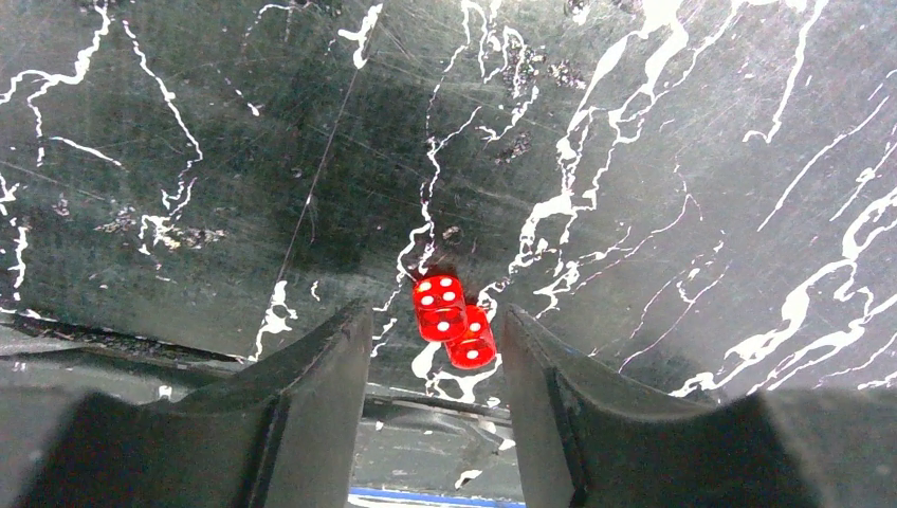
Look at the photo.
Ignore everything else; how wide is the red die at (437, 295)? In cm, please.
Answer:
About 1.8 centimetres.
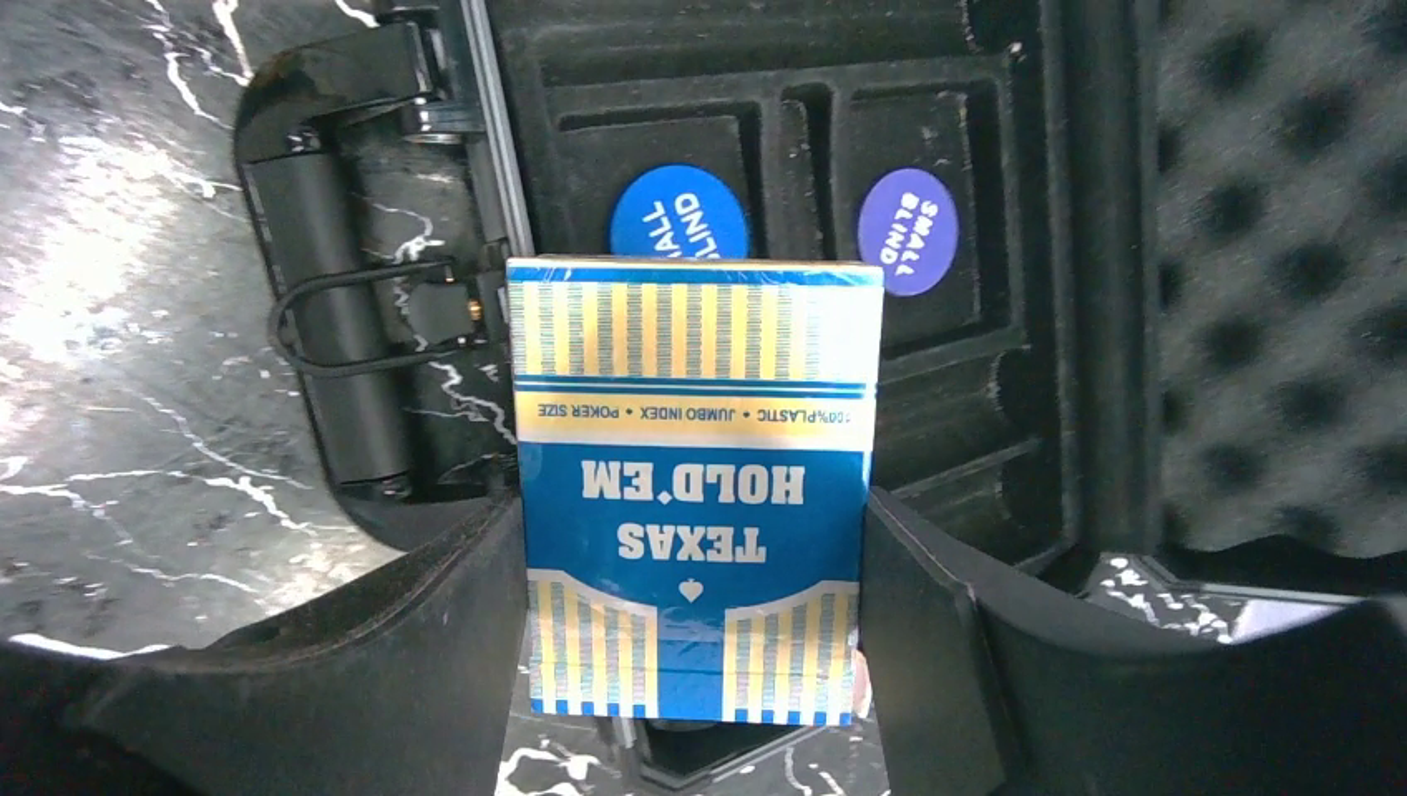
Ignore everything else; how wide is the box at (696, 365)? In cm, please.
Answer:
About 6.3 centimetres.
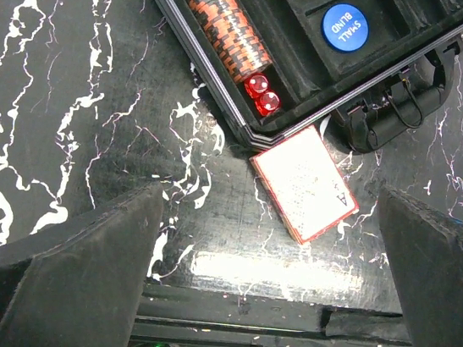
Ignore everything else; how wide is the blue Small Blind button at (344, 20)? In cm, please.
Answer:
About 4.9 centimetres.
